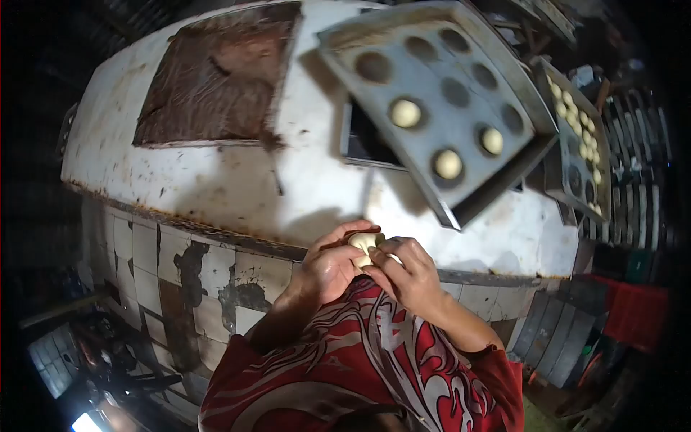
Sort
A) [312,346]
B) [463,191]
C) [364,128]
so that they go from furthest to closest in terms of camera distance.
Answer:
[364,128], [463,191], [312,346]

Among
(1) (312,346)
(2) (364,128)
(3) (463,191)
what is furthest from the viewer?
(2) (364,128)

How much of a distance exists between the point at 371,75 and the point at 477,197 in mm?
348

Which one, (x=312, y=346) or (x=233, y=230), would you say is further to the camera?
(x=233, y=230)

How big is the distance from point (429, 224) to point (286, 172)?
316mm

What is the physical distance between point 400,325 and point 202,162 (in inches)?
20.71

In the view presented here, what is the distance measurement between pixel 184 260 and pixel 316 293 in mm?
1558

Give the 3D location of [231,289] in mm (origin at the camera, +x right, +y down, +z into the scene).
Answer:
(-743, 491, 1305)

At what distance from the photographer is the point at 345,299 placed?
1.317 feet

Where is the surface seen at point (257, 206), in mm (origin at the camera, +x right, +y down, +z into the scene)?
(-170, -21, 428)

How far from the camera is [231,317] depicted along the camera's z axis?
1.309 m

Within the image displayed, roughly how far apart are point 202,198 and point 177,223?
107 mm

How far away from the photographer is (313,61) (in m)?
0.421

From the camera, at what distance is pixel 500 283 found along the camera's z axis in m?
0.465

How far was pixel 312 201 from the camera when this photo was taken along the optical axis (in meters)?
0.435

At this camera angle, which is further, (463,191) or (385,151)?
(385,151)

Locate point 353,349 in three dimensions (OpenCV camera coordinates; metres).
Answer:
(0.016, 0.168, 0.245)

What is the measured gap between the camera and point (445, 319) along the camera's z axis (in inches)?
10.72

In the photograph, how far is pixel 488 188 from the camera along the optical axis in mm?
432

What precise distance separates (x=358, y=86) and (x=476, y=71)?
0.957 feet

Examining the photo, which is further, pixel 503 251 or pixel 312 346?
pixel 503 251

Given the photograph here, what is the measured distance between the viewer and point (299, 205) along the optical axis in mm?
434

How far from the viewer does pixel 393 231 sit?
0.443 m
